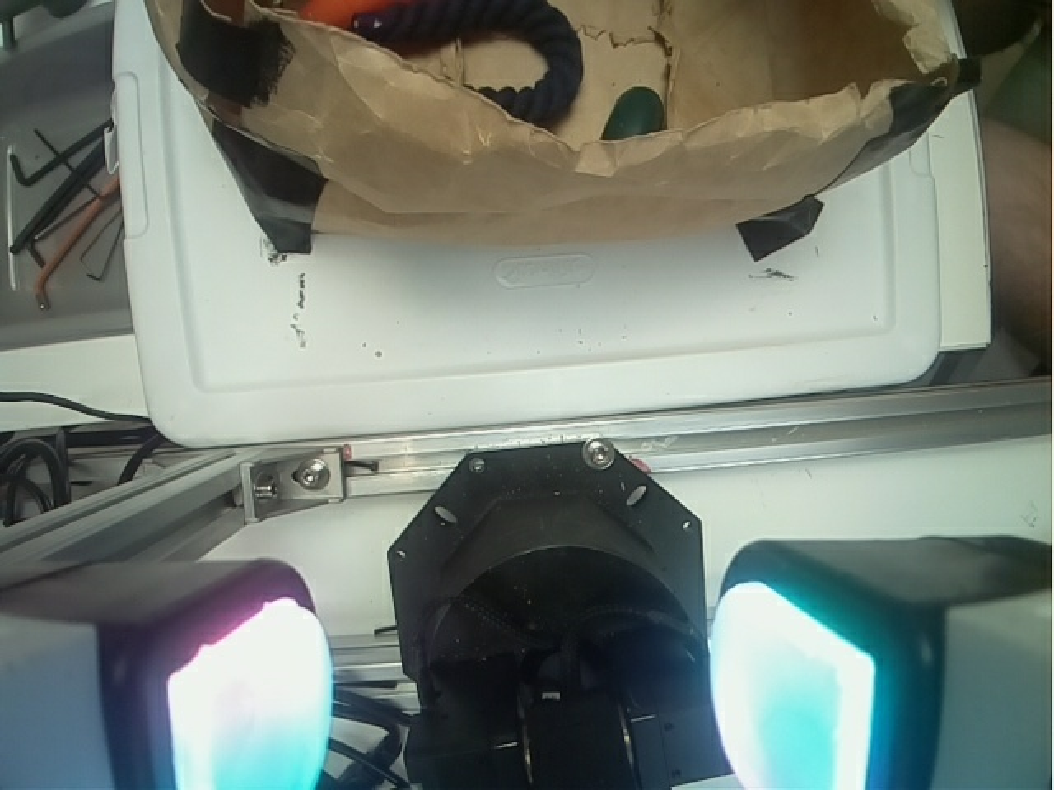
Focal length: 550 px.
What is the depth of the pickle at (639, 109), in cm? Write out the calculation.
Actual size: about 3.0 cm
Edges: (609, 117), (663, 104)
Apparent size = sqrt((663 - 609)^2 + (117 - 104)^2) = 56 px
Depth = focal length * actual size / apparent size = 550 * 3.0 / 56 = 29.5 cm
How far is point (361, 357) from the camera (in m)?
0.292
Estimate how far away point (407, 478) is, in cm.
29.6
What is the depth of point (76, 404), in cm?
32.7
